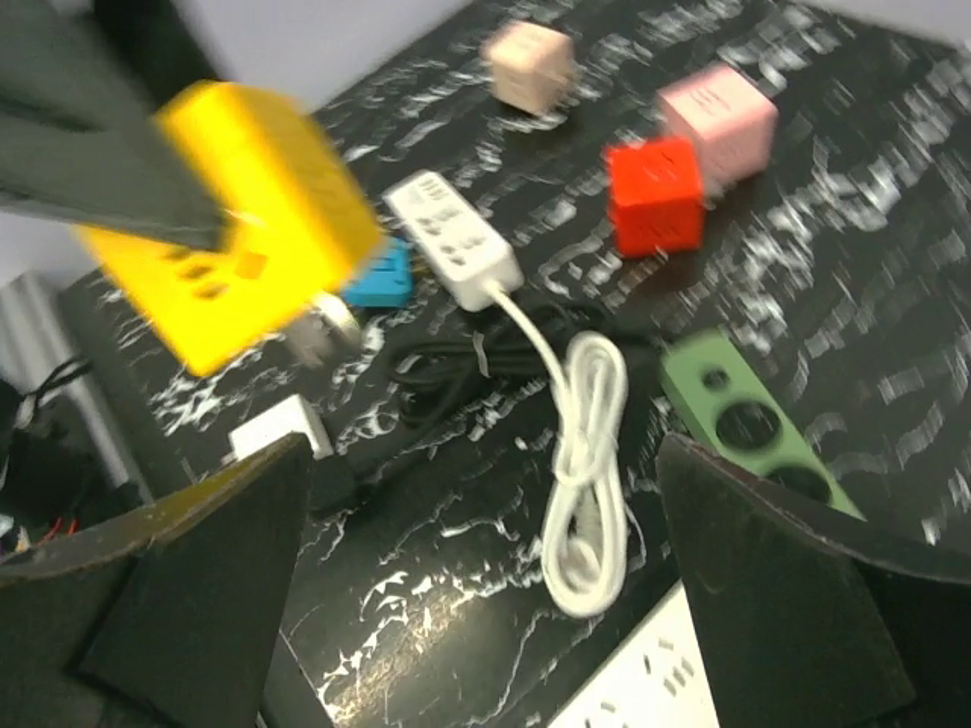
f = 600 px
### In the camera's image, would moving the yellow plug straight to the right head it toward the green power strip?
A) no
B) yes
B) yes

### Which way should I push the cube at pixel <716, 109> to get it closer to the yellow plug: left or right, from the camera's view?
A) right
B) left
B) left

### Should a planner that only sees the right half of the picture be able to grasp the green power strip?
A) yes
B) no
A) yes

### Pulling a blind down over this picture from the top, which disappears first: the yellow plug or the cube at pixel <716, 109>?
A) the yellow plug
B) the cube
B) the cube

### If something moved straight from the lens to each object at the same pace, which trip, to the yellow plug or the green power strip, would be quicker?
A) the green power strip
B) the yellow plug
B) the yellow plug

